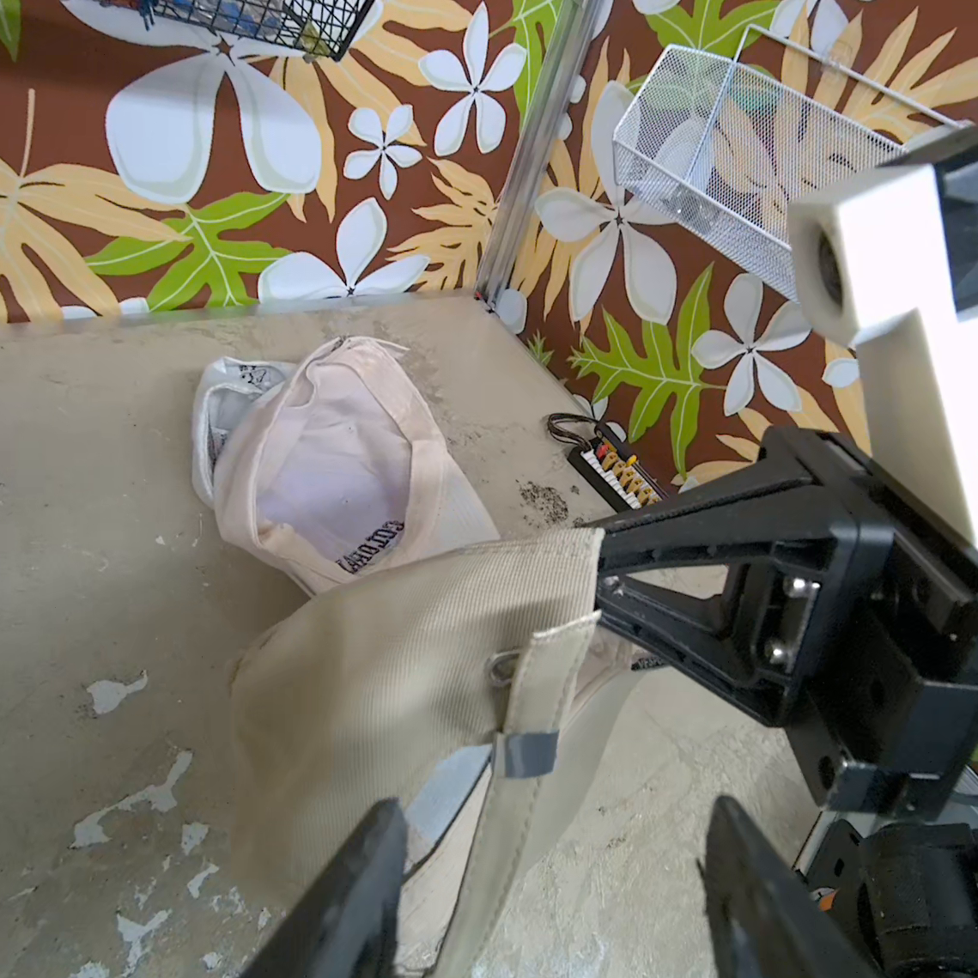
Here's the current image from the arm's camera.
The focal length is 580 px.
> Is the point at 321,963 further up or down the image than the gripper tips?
The point at 321,963 is further down in the image.
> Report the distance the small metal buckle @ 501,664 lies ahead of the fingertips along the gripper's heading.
0.058 m more.
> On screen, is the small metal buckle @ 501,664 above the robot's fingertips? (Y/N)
Y.
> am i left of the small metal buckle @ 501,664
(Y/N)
N.
